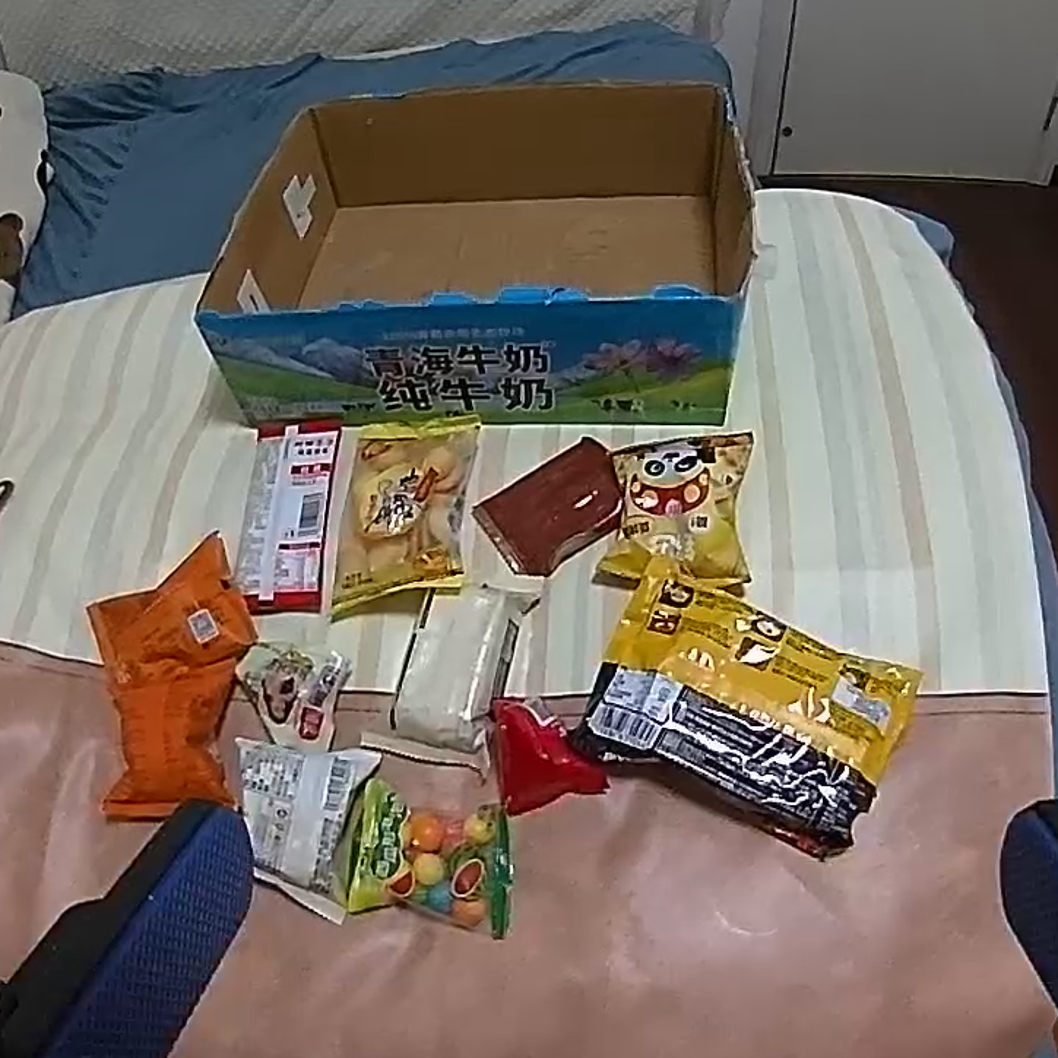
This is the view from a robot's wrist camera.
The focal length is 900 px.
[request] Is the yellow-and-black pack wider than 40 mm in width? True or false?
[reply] true
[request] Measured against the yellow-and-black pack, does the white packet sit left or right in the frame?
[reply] left
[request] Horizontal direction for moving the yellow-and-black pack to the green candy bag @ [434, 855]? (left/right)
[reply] left
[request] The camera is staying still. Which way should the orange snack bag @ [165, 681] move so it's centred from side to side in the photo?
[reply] right
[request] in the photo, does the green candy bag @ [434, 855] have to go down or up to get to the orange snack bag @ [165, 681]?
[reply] up
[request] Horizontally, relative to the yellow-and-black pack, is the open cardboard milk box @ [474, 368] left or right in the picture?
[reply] left
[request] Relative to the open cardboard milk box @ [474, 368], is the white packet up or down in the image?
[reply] down
